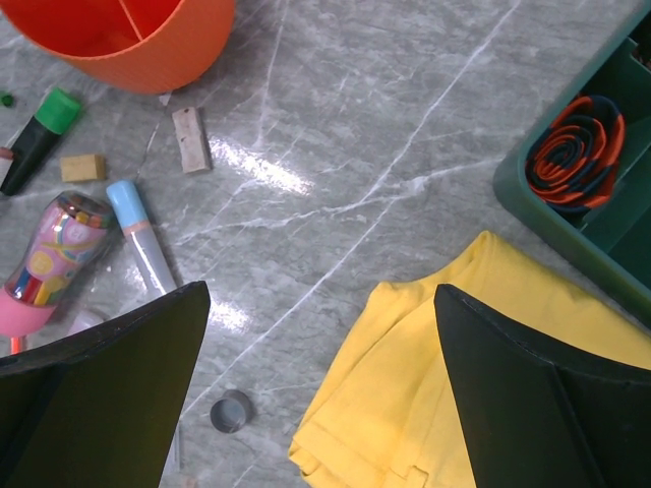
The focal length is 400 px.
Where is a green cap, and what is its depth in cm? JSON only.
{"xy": [57, 112], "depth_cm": 34.3}
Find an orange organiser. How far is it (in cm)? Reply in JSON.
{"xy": [143, 46], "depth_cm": 25.7}
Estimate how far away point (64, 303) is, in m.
0.362
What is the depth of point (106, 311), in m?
0.359
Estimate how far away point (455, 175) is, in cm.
33.5
